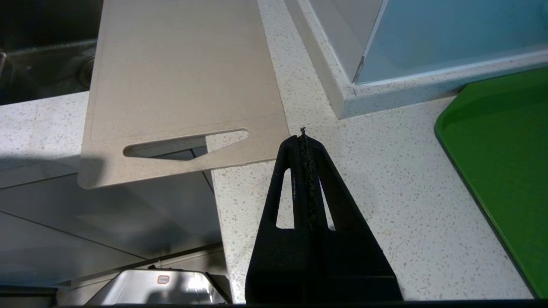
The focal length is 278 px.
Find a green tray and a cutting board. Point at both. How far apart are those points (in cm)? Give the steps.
Green tray: at (502, 149), depth ≈ 35.8 cm
Cutting board: at (179, 85), depth ≈ 38.6 cm
Offset in the image plane ≈ 43.9 cm
Depth offset = 38.6 - 35.8 = 2.8 cm
Total distance = √(offset in the image plane² + depth offset²) = √(43.9² + 2.8²) = 44.0 cm
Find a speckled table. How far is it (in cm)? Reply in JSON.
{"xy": [385, 193], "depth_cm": 32.3}
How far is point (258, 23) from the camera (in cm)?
44.8
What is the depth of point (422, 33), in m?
0.29
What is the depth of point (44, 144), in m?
0.34
